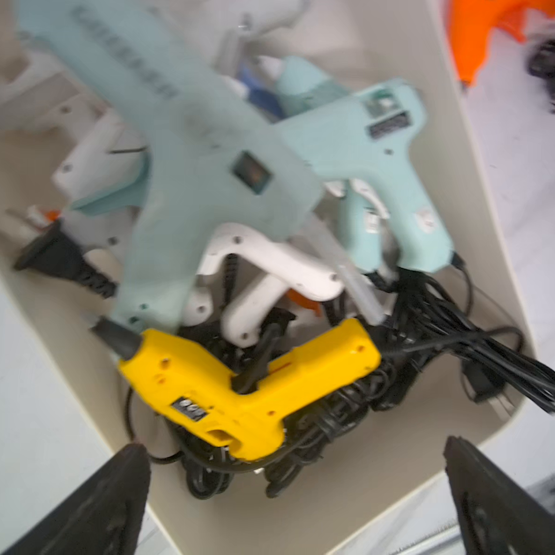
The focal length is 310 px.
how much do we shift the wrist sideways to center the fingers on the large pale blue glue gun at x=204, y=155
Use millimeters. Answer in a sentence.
Compared with the fingertips, the large pale blue glue gun at x=204, y=155 sits off to the side by 35 mm to the left.
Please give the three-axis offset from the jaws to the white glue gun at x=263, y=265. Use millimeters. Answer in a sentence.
Seen from the gripper's frame, the fingertips reach the white glue gun at x=263, y=265 by moving 13 mm to the left, 12 mm up and 100 mm forward.
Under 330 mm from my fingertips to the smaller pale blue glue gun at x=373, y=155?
Yep.
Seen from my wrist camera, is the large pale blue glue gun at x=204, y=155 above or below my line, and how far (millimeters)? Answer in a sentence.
Seen from the wrist camera, the large pale blue glue gun at x=204, y=155 sits off the gripper axis vertically, at 70 mm up.
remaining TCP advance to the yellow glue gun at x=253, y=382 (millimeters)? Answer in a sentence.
Along where the gripper points, the separation between its tips and the yellow glue gun at x=253, y=382 is 67 mm.
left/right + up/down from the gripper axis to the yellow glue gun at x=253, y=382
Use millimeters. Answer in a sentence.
The alignment correction needed for the yellow glue gun at x=253, y=382 in the tool frame is 18 mm to the left and 39 mm down.
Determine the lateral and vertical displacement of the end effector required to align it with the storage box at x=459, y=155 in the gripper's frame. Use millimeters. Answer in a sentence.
To center the storage box at x=459, y=155 on the tool axis, the gripper moves 103 mm to the right and 63 mm up.
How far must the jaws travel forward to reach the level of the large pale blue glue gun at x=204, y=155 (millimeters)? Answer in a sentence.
The large pale blue glue gun at x=204, y=155 lies ahead of the gripper tips, along the gripper axis, by 82 mm.
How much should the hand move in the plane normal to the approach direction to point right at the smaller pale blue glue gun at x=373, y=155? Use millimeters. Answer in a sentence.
The sideways and vertical offset from the gripper's axis to the smaller pale blue glue gun at x=373, y=155 is 49 mm to the right and 65 mm up.
